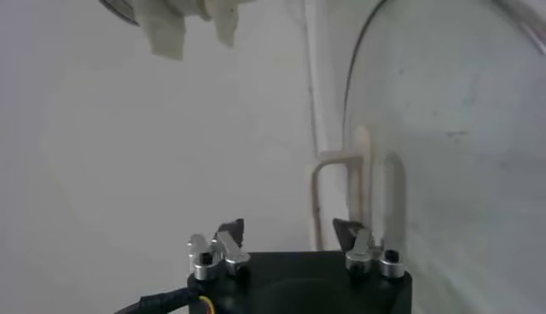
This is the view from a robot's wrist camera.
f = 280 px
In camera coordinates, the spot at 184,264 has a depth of 657 mm.
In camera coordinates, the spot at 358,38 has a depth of 274 mm.
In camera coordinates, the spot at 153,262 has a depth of 653 mm.
